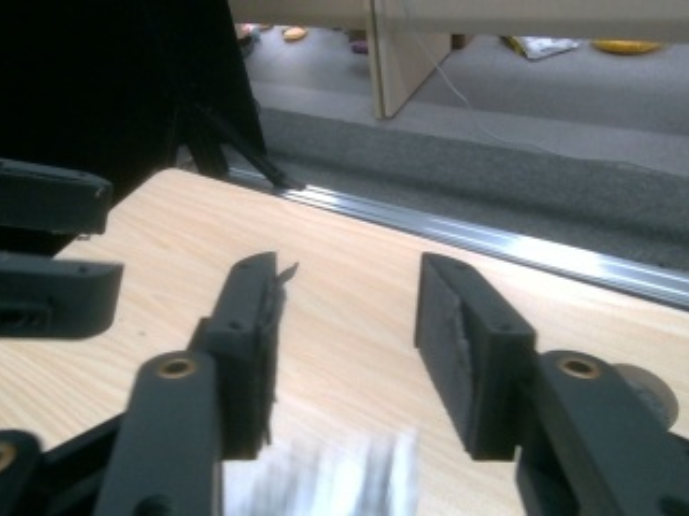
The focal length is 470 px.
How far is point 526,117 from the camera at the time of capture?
64.36 inches

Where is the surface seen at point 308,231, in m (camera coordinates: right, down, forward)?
(-0.037, -0.027, 0.472)

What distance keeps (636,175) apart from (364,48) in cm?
130.7

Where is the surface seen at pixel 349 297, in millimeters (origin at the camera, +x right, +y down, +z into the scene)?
(4, 34, 405)

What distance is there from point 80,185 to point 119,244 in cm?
36.1

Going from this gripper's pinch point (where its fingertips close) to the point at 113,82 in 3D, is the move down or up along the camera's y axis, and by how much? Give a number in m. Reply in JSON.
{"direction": "up", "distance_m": 0.474}

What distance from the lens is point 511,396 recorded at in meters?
0.078

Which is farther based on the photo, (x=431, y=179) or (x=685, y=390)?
(x=431, y=179)

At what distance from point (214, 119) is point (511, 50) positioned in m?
1.284

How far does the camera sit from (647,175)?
53.55 inches

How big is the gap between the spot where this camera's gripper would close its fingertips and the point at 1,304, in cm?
9.3

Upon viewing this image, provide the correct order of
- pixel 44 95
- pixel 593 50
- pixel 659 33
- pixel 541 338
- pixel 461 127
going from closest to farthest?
pixel 541 338, pixel 44 95, pixel 659 33, pixel 461 127, pixel 593 50

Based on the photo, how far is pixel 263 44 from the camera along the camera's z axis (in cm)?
243.8

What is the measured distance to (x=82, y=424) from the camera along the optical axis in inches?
13.92

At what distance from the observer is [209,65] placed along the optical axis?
50.62 inches

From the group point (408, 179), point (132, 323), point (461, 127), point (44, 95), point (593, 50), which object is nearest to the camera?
point (132, 323)

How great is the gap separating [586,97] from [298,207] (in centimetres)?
153.1

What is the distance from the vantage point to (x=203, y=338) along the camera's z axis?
0.240 ft

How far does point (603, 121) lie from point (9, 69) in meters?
1.665

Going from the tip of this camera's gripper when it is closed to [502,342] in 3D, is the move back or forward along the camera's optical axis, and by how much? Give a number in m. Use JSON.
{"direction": "back", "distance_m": 0.037}

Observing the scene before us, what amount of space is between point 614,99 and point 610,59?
28.6 centimetres

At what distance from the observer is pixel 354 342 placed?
37.3 centimetres

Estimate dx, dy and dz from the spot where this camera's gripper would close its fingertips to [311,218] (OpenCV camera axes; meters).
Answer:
(-0.035, -0.048, 0.372)

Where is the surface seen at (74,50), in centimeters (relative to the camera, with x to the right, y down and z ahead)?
(-65.1, -50.2, 107.0)

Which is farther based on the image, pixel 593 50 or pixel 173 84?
pixel 593 50

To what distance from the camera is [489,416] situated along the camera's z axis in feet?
0.261
